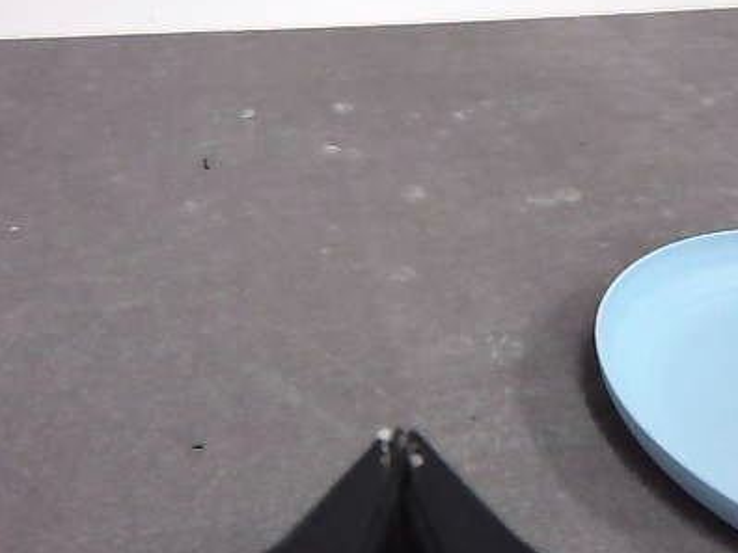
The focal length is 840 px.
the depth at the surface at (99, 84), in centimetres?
About 61.3 centimetres.

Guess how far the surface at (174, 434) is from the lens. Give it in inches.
About 11.9 inches from the camera.

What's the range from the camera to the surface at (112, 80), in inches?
It's roughly 24.4 inches from the lens.

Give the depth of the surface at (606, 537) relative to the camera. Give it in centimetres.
26.2 centimetres.

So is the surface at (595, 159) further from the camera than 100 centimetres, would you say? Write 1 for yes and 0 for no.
0

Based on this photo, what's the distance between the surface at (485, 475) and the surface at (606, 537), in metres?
Roughly 0.044 metres.

